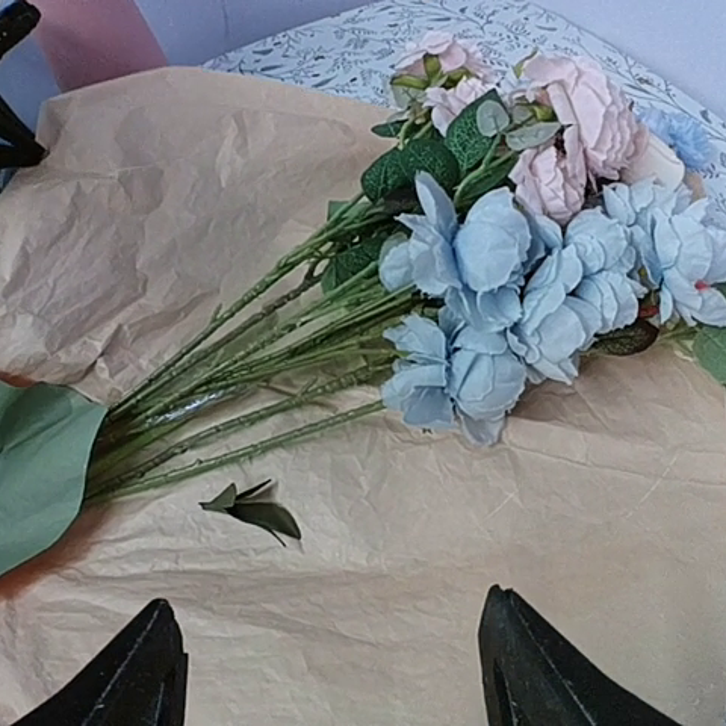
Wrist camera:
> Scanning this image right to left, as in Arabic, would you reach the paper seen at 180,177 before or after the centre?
After
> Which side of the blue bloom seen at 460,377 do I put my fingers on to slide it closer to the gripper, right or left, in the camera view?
Right
